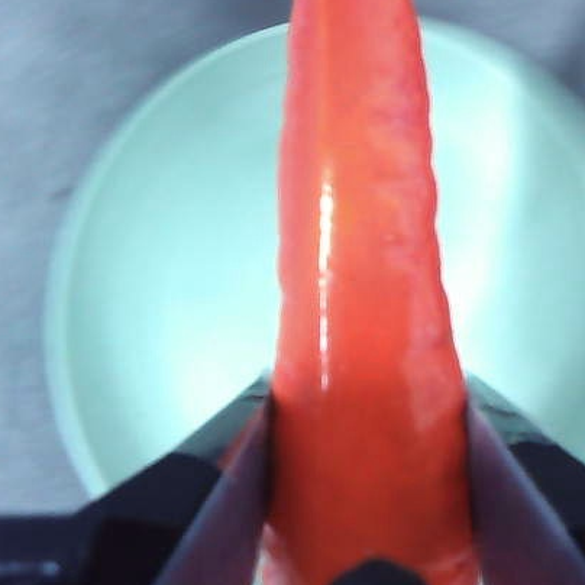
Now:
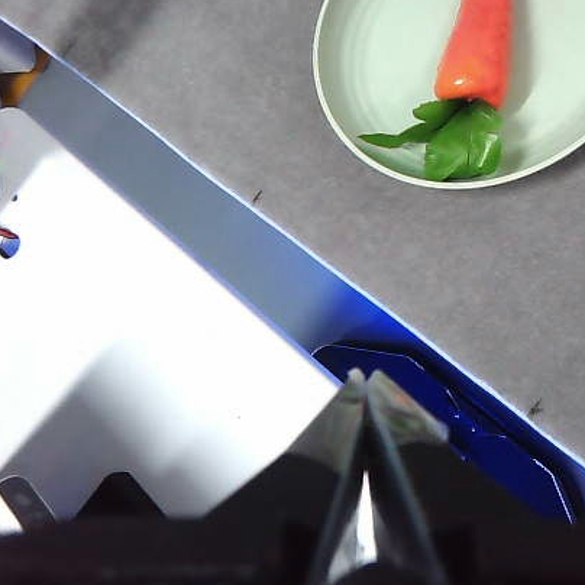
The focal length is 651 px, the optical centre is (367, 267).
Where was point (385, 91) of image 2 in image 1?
[186, 389]
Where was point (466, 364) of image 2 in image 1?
out of view
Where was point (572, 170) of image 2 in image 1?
hidden
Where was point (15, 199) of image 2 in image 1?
out of view
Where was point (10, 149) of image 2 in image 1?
out of view
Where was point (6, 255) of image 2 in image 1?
out of view
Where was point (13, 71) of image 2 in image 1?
out of view
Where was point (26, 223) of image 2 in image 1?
out of view
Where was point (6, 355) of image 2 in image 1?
out of view
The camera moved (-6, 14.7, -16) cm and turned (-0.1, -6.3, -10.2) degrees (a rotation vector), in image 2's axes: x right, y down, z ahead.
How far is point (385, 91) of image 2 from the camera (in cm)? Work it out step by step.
Match in image 1: (186, 389)
Lens distortion: small
Corrected for the turn = (186, 389) rotated by (0.1, 6.3, 10.2) degrees = (243, 358)
Disparity in y = 358 - 91 = 267 px
Pixels from centre = 358 - 267 = 91 px
Depth = (focal length × move down - pixels from centre × move ahead) / disparity = (651 × 14.7 - 91 × (-16)) / 267 = (9569.7 - (-1456)) / 267 = 11025.7 / 267 = 41.3 cm
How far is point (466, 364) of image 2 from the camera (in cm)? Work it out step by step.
Match in image 1: out of view, so can't triangulate
Depth by eye ≈ 36.2 cm
